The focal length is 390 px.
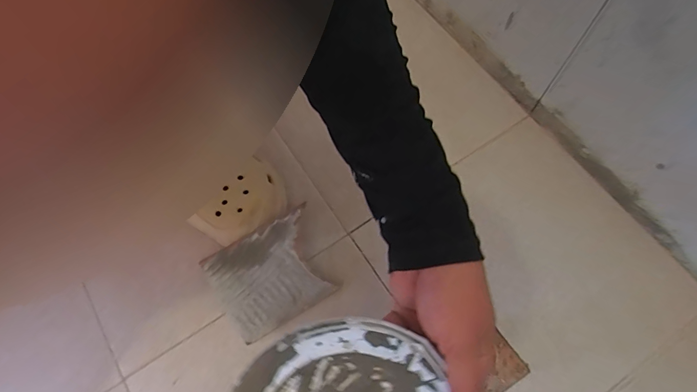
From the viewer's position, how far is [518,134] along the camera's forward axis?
1.657 feet

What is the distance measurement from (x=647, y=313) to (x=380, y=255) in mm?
294

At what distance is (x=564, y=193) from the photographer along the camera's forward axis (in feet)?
1.547

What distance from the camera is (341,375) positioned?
27.4cm

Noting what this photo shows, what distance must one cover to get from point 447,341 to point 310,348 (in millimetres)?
93

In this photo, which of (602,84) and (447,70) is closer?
(602,84)

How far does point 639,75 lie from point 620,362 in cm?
29.0

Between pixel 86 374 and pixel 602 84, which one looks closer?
pixel 602 84

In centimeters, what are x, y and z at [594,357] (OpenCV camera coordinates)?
(26.3, 17.2, 41.0)

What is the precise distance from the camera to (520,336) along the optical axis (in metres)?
0.425

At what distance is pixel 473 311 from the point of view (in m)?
0.259

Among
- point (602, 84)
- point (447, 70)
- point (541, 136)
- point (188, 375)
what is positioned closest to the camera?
point (602, 84)

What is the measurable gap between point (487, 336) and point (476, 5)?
42.4 cm

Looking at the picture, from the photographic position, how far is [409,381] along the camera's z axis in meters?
0.274

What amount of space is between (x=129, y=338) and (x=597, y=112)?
0.580m

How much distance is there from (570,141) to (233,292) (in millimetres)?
434

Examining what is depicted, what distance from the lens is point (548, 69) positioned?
44.6cm

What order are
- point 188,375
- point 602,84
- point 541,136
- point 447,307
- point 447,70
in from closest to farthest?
point 447,307, point 602,84, point 188,375, point 541,136, point 447,70

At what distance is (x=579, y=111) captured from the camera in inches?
17.09

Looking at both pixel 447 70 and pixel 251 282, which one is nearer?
pixel 251 282

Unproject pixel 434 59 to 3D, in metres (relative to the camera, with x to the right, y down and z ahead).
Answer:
(0.141, -0.225, 0.636)

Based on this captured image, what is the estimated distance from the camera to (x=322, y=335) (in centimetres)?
26.6

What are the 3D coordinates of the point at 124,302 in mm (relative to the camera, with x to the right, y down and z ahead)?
(-263, 125, 460)
